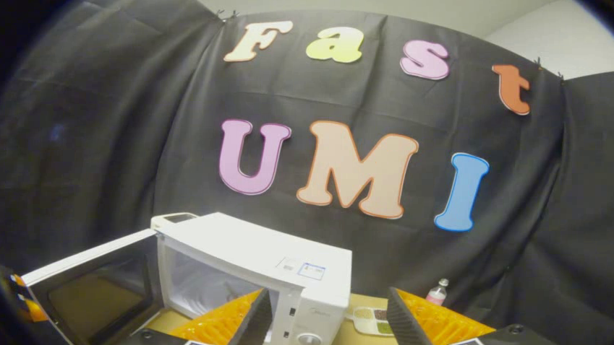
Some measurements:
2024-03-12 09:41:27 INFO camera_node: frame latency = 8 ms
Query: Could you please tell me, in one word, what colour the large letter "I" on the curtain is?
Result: Blue
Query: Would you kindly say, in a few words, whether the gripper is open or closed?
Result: It is open.
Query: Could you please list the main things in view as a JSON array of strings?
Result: ["microwave", "small bottle", "divided dish", "table", "curtain", "decorative letters", "gripper fingers"]
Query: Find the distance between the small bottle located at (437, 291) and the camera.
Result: ~557 millimetres
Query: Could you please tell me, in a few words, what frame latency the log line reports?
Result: 8 ms
